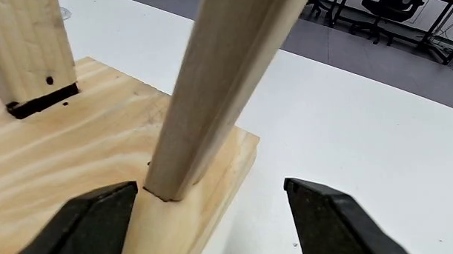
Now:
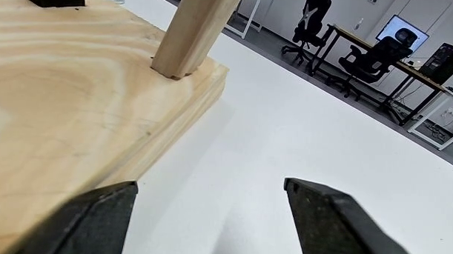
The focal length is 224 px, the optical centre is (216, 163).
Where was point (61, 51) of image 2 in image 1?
out of view
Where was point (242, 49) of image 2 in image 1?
hidden
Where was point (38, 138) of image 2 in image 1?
out of view
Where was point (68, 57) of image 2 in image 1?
out of view
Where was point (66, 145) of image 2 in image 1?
out of view
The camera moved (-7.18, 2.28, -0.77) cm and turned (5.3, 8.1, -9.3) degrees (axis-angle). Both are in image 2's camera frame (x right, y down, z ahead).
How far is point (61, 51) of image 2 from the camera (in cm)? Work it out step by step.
Match in image 1: out of view, so can't triangulate
Estimated depth ≈ 13.3 cm
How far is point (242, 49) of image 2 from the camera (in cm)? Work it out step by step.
Match in image 1: hidden, so can't triangulate
Estimated depth ≈ 39.5 cm
